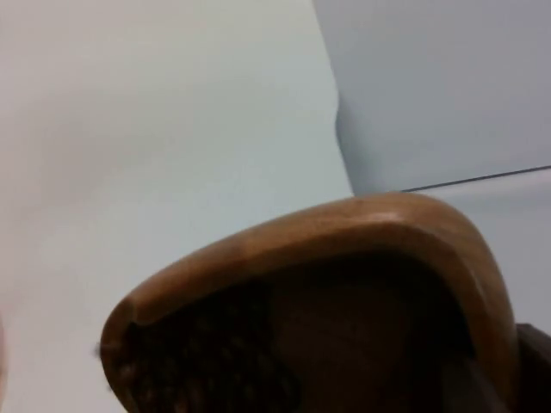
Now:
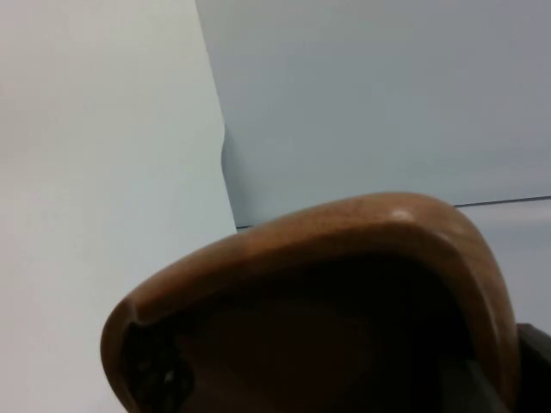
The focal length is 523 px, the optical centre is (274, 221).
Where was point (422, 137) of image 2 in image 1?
out of view
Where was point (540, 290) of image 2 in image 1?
out of view
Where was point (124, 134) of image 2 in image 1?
[226, 111]
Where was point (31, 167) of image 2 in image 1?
[138, 151]
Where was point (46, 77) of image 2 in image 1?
[147, 63]
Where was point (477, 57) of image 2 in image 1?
out of view
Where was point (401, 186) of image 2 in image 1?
[534, 138]
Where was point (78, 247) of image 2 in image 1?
[187, 225]
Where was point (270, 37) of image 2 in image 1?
out of view
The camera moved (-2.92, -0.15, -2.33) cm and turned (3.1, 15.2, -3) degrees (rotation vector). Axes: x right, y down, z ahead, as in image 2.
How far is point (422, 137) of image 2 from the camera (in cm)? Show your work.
Match in image 1: out of view, so can't triangulate
Depth by eye ≈ 52.4 cm
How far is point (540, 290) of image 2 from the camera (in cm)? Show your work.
Match in image 1: out of view, so can't triangulate
Depth by eye ≈ 51.4 cm
